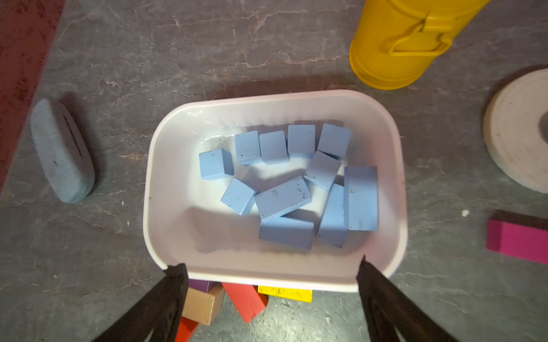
How much left-right adjustment before the fingers are lined up with the pale blue building block located at column 238, row 197? A rough figure will do. left: 37mm
how much further does the gripper need to advance to be level with the pale blue building block located at column 238, row 197
A rough figure will do. 116mm
